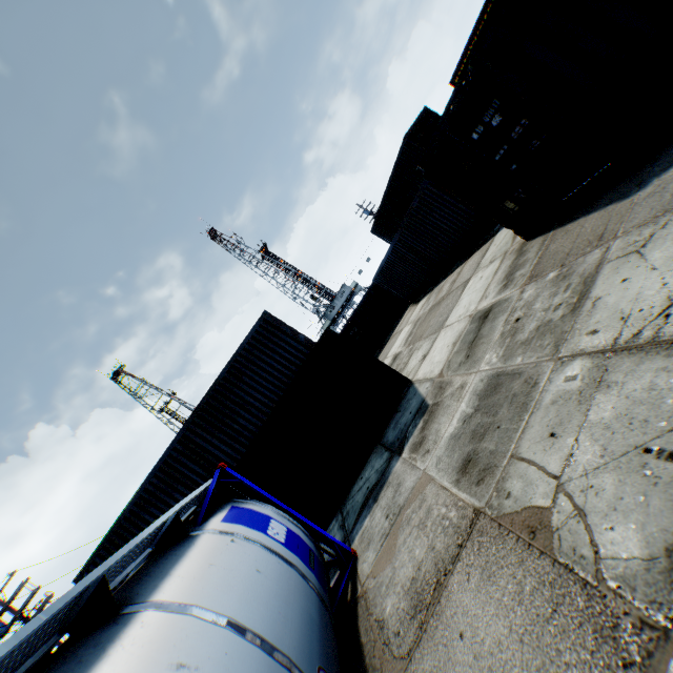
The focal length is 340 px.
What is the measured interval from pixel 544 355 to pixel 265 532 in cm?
455

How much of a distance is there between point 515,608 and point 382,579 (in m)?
2.64

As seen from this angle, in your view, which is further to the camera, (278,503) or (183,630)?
(278,503)

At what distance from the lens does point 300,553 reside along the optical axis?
16.2ft

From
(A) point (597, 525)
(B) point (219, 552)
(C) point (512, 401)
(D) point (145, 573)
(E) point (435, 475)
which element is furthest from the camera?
(E) point (435, 475)

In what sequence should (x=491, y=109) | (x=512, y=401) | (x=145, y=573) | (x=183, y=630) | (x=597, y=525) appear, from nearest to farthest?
(x=597, y=525), (x=183, y=630), (x=145, y=573), (x=512, y=401), (x=491, y=109)

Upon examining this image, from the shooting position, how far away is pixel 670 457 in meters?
2.26

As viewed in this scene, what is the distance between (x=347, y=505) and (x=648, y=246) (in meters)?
7.84

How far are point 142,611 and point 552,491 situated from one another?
3.64m

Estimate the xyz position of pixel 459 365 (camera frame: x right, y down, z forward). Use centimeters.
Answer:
(257, 61, 705)

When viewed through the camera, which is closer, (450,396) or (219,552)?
(219,552)

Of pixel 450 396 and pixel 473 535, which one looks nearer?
pixel 473 535

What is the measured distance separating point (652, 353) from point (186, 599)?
458 cm

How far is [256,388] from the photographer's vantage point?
46.1 ft

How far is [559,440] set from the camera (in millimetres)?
3260

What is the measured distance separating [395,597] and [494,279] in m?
6.96

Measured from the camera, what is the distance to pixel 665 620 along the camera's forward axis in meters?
1.81

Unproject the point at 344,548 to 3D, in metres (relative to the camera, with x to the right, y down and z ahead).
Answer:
(0.14, 3.84, 6.11)

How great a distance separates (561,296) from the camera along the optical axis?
4.85m

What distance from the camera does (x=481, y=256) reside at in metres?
11.2

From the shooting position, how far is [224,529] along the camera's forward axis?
4559mm

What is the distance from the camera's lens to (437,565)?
385 cm

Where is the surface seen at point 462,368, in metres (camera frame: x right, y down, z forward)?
(2.53, 0.65, 6.78)
